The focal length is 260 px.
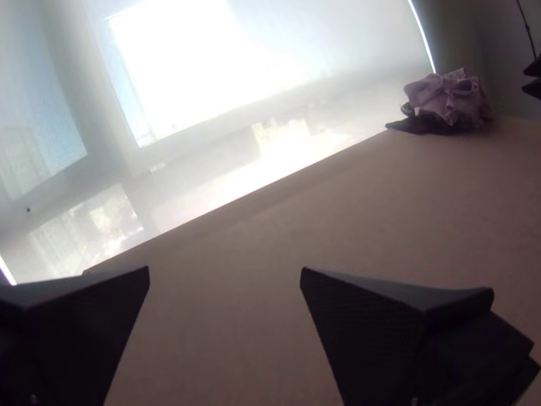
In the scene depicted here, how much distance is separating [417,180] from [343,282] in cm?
37.4

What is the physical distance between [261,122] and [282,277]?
505 millimetres

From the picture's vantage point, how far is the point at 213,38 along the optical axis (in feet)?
1.90

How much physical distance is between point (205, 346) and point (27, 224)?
2.196 feet

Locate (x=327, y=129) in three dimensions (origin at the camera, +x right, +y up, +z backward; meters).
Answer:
(0.183, 0.227, -0.781)

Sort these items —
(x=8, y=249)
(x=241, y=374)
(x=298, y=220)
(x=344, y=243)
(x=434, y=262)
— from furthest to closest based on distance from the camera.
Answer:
(x=8, y=249) > (x=298, y=220) > (x=344, y=243) > (x=434, y=262) > (x=241, y=374)

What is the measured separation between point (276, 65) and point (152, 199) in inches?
20.05

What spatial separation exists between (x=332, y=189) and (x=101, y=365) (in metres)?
0.43

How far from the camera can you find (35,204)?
1.598ft

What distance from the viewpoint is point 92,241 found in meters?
0.58

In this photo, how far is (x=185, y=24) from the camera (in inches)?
21.17

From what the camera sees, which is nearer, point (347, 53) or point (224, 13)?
point (224, 13)

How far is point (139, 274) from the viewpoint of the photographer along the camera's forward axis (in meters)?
0.09

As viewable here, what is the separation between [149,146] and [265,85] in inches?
14.00

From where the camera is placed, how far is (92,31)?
440 mm

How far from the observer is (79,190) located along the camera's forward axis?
538 mm

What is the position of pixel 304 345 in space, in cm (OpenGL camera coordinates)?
(3.4, -12.3, -20.2)

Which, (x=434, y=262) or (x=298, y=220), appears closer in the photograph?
(x=434, y=262)

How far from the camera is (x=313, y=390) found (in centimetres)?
16.0

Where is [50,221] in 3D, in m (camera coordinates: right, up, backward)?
(-0.591, -0.049, -0.517)

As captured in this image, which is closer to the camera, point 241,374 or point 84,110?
point 241,374

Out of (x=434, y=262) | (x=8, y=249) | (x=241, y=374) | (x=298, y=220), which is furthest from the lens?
(x=8, y=249)

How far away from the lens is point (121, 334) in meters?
0.07
